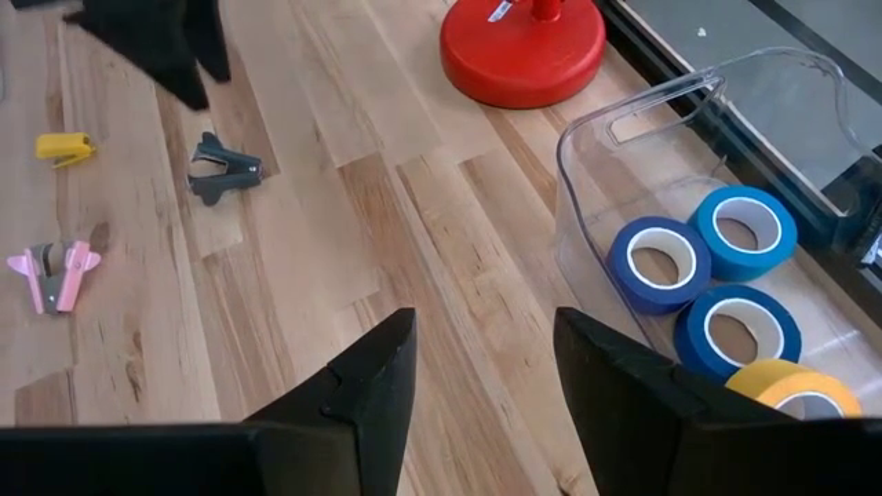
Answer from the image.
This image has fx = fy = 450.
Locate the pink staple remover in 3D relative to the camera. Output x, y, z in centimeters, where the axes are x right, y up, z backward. (-29.4, -3.0, -32.7)
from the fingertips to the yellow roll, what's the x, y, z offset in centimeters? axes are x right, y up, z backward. (15.4, -4.9, -11.4)
